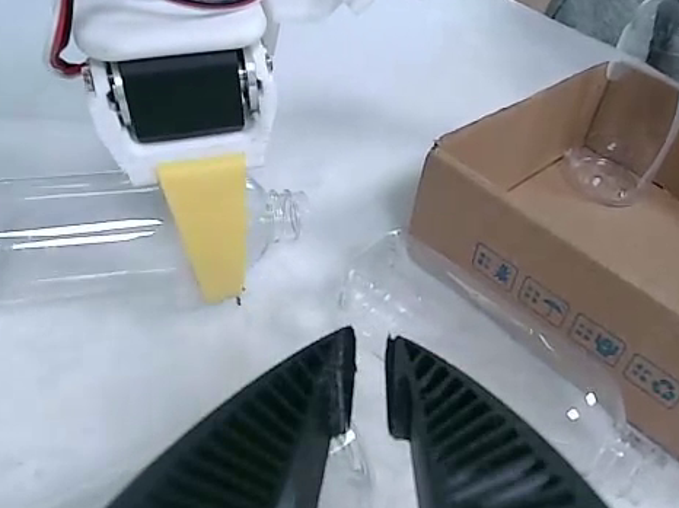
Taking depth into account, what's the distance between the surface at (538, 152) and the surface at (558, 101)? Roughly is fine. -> About 3 cm.
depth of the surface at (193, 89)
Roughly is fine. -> About 18 cm.
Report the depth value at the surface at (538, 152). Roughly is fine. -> About 31 cm.
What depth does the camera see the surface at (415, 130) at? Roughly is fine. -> About 35 cm.
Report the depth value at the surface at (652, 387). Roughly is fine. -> About 21 cm.
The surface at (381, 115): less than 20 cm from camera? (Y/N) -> N.
